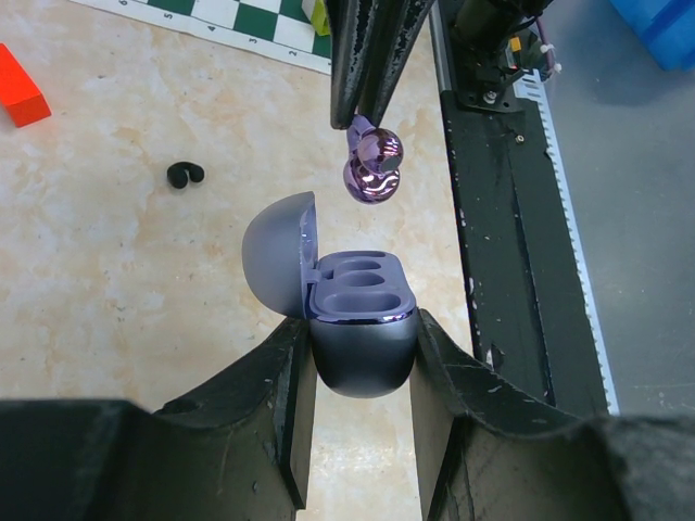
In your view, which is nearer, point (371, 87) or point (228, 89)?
point (371, 87)

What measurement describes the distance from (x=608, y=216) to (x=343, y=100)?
432 mm

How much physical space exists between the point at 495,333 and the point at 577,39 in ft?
1.35

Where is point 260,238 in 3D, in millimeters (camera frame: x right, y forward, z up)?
(-21, 114, 5)

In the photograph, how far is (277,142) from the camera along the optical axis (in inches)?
15.75

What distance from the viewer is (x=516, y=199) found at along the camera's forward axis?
1.470ft

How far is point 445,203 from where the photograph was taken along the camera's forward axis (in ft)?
1.40

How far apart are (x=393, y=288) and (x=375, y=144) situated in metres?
0.04

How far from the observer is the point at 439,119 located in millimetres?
462

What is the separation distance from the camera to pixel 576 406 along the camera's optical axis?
38.0 cm

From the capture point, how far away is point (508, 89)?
1.614 ft

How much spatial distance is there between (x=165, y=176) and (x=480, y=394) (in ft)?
1.10

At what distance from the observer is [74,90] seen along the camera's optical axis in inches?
14.41

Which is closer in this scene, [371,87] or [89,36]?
[371,87]

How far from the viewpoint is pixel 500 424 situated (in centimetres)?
6.5

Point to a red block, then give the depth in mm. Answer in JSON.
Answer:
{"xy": [7, 83], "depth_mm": 328}

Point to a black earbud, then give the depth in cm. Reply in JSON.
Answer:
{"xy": [184, 175], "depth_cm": 35.9}

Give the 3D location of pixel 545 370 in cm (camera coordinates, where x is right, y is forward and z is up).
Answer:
(16.7, 38.9, -9.3)

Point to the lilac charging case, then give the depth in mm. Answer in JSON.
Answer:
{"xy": [363, 364], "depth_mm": 109}

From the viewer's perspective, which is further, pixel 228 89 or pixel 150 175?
pixel 228 89
